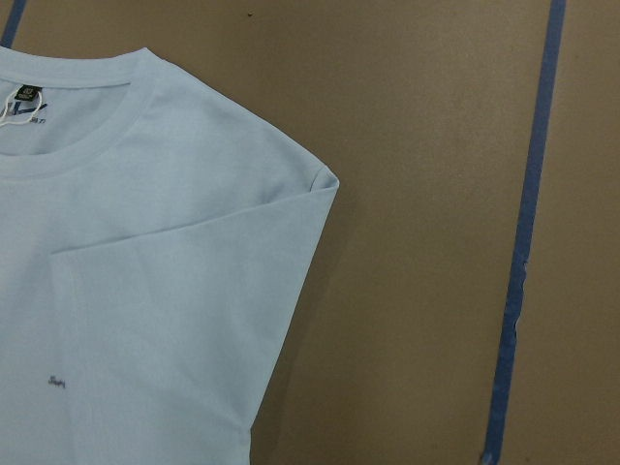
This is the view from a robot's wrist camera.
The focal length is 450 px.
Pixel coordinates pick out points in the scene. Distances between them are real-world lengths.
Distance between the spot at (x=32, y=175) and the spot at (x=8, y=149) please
Looks like 3.0 centimetres.
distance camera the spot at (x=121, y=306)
About 30.4 centimetres from the camera.
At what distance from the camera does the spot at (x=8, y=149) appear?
I'd estimate 33.2 centimetres.
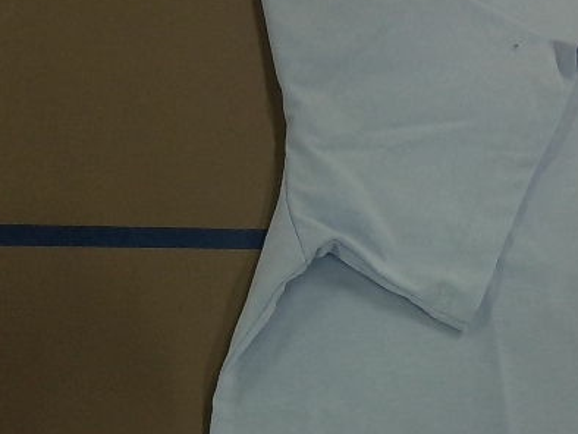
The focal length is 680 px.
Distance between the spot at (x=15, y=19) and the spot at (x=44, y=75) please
Looks like 3.4 centimetres.
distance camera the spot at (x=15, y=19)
About 34.7 centimetres from the camera.
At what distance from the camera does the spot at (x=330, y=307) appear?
I'd estimate 31.7 centimetres.
